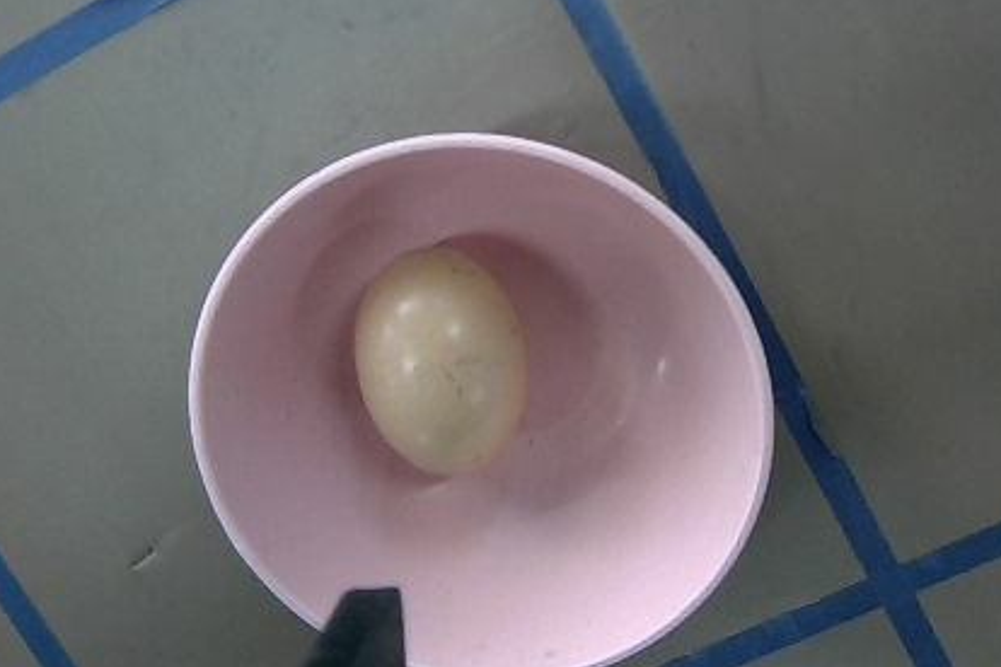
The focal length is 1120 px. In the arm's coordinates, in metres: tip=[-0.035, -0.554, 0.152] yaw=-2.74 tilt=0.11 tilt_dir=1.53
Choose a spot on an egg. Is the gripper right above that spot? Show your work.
Egg: pixel (438, 329)
Spot straight below the gripper: (724, 367)
Gap right in the picture ≈ -0.071 m
Gap up in the picture ≈ 0.005 m
Picture right, in the arm's axes = (cos(yaw), sin(yaw)) = (cos(-2.74), sin(-2.74)) = (-0.920, -0.391)
Picture up, in the arm's axes = (-sin(yaw), cos(yaw)) = (0.391, -0.920)
Move = gap right × picture right + gap up × picture up = -0.071 × (-0.920, -0.391) + 0.005 × (0.391, -0.920) = (0.067, 0.023) m
Target = tip + move = (-0.035, -0.554) + (0.067, 0.023) = (0.032, -0.531) m
Distance to move = √(0.067² + 0.023²) = 0.071 m
Lined up (within 0.02 m)? 0.071 ≥ 0.02, so no
